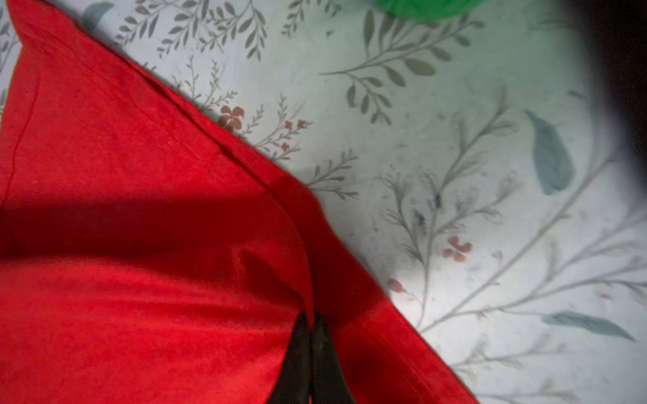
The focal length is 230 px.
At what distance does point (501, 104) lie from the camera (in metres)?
0.096

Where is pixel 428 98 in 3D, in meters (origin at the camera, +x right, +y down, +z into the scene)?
(0.052, -0.041, 0.101)

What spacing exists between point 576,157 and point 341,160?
3.80 inches

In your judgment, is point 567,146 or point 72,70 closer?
point 567,146

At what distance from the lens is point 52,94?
13.4cm

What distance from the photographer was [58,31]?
5.03 inches

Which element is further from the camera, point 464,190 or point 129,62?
point 129,62

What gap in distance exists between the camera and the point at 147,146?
128mm

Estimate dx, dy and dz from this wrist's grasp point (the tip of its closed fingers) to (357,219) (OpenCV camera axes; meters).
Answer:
(0.023, -0.040, 0.020)

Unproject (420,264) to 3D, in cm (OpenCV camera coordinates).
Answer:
(5.3, 3.1, 11.1)

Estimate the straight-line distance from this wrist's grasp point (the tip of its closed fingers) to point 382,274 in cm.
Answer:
4.4

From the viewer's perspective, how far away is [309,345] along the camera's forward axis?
7.5 cm

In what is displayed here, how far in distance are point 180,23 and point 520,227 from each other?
0.190 meters

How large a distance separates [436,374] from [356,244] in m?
0.074

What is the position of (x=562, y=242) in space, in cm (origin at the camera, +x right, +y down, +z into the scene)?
(10.8, 1.9, 9.8)

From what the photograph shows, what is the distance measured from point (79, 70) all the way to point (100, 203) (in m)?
0.072

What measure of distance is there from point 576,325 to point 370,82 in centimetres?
13.7

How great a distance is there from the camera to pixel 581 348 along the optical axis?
0.102m

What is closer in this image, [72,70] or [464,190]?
[464,190]

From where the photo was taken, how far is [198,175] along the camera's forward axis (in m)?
0.128

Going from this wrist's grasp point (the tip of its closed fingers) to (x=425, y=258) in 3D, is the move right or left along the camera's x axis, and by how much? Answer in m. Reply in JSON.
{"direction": "right", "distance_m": 0.056}

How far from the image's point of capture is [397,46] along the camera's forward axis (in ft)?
0.331

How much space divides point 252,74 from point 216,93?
0.022 meters

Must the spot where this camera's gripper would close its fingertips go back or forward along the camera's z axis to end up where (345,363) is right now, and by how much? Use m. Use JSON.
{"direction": "forward", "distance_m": 0.028}

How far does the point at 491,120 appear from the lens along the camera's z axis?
9.7 centimetres
